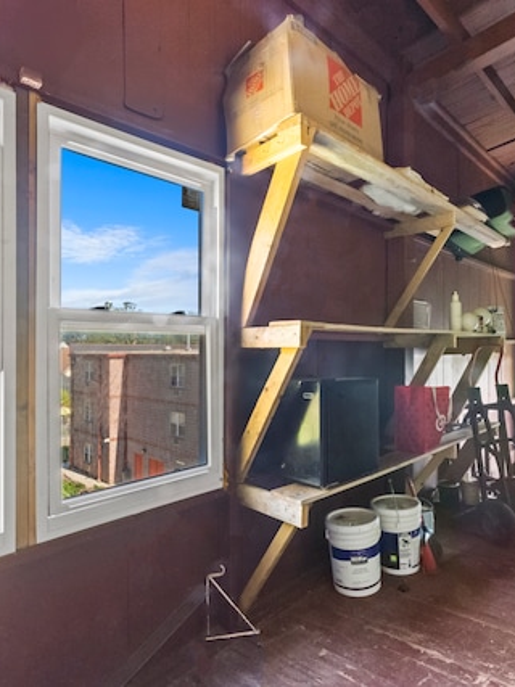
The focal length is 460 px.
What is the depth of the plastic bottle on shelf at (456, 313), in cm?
342.6
